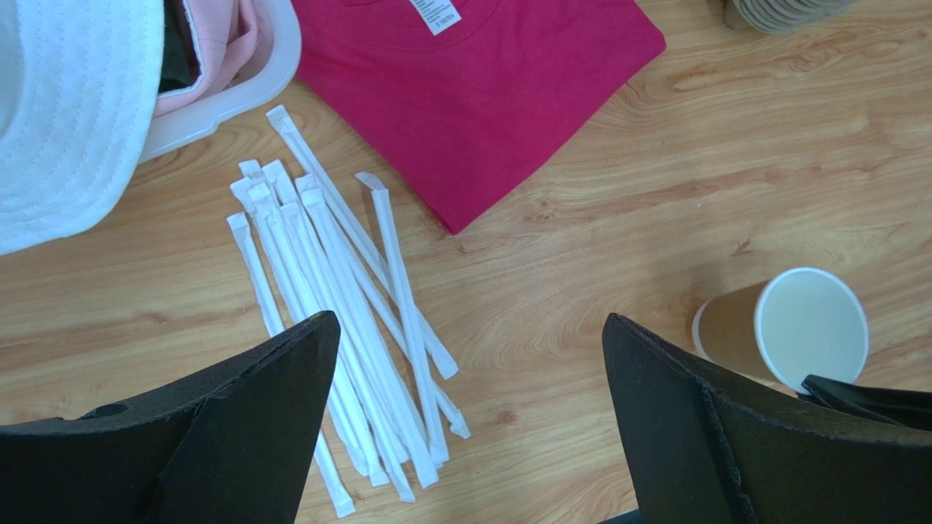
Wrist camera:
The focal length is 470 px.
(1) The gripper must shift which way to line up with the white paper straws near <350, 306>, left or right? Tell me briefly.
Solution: Left, no doubt.
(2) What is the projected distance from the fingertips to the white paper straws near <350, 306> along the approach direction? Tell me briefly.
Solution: About 12.0 centimeters along the axis.
